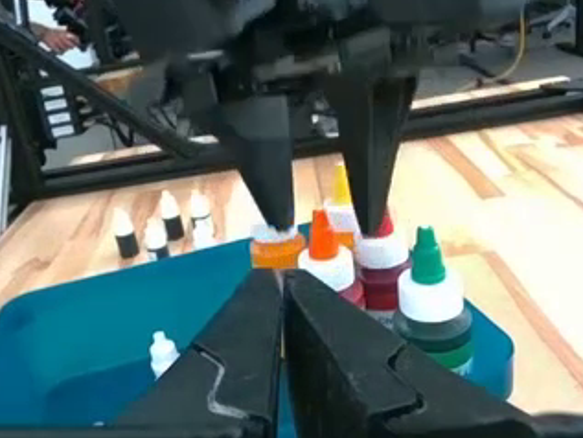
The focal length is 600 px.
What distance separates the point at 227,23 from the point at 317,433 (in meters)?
0.162

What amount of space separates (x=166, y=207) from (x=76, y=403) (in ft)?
0.846

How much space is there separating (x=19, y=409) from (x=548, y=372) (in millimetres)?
305

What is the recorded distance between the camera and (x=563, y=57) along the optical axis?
154.66 inches

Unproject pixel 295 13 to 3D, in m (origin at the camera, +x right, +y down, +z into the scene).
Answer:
(0.001, -0.083, 0.241)

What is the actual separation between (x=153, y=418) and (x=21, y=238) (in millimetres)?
665

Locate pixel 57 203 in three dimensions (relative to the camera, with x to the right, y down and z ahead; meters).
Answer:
(-0.302, -0.020, 0.746)

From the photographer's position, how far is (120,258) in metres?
0.564

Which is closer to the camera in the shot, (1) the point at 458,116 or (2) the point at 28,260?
(2) the point at 28,260

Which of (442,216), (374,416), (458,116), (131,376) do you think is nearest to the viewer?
(374,416)

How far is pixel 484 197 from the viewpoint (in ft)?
1.885

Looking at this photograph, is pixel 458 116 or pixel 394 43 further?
pixel 458 116

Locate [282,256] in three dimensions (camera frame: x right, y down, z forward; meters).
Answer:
(-0.006, 0.021, 0.337)

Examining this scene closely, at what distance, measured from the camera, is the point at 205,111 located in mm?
278

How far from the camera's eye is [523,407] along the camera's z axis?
32.8 centimetres

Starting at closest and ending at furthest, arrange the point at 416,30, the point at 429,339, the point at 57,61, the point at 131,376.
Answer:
1. the point at 416,30
2. the point at 429,339
3. the point at 131,376
4. the point at 57,61

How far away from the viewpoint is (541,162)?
63.1 centimetres

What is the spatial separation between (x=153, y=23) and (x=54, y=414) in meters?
0.268

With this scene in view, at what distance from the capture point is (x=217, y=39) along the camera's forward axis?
21.1 cm

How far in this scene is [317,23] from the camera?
24.9 centimetres

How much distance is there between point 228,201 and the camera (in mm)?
659

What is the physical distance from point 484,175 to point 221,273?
1.091 ft

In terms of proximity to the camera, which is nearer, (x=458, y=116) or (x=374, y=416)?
(x=374, y=416)
